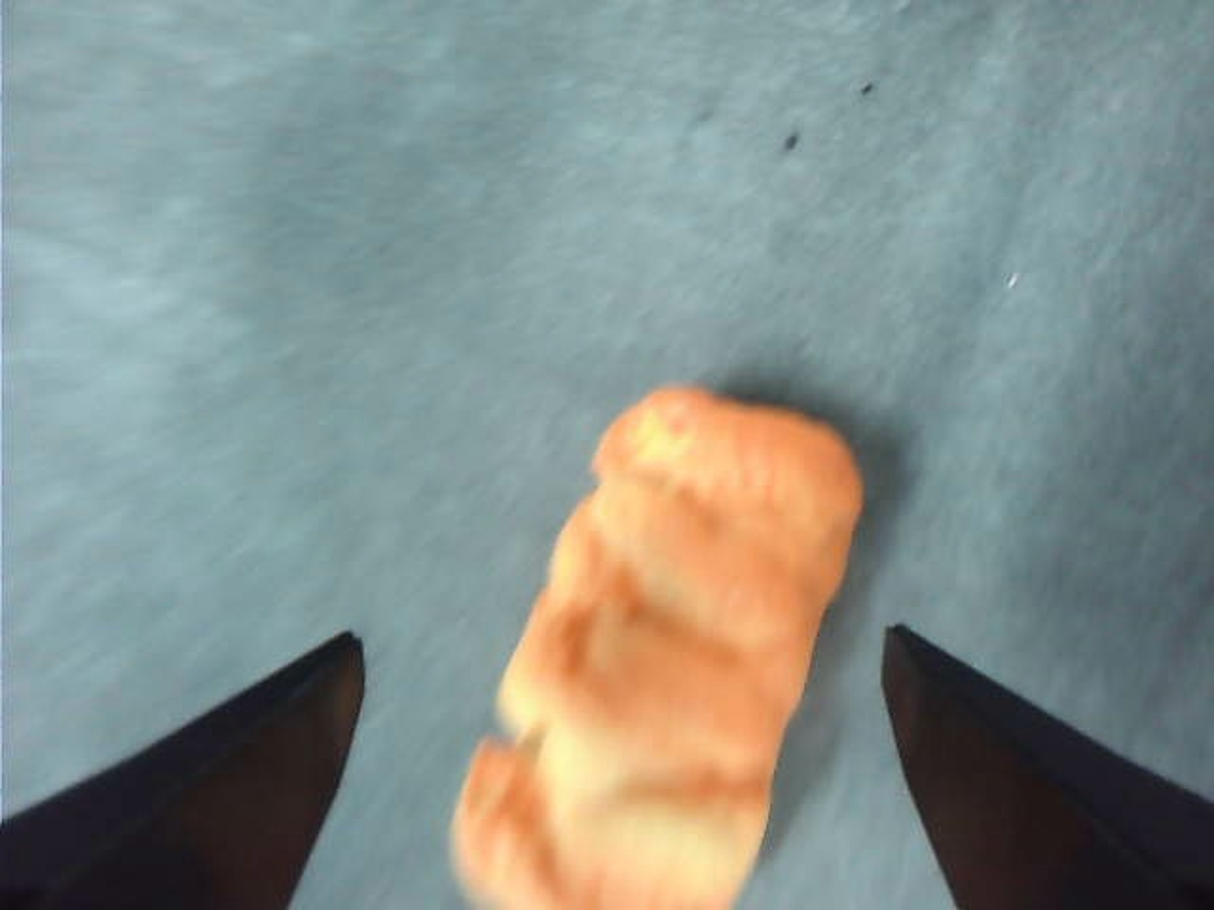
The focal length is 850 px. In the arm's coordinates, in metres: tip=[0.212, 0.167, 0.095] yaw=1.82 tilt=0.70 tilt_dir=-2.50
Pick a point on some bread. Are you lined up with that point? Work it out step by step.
Bread: at (662, 636)
Going straight down, the gripper lands at: (686, 665)
Offset right in the picture ~ -0.005 m
Offset up in the picture ~ 0.005 m
Picture right, in the arm's axes = (cos(yaw), sin(yaw)) = (cos(1.82), sin(1.82)) = (-0.247, 0.969)
Picture up, in the arm's axes = (-sin(yaw), cos(yaw)) = (-0.969, -0.247)
Move = offset right * picture right + offset up * picture up = -0.005 * (-0.247, 0.969) + 0.005 * (-0.969, -0.247) = (-0.004, -0.006) m
Target = tip + move = (0.212, 0.167) + (-0.004, -0.006) = (0.208, 0.161) m
Length of the move = sqrt((-0.004)**2 + (-0.006)**2) = 0.007 m
Lined up (within 0.02 m)? 0.007 < 0.02, so yes
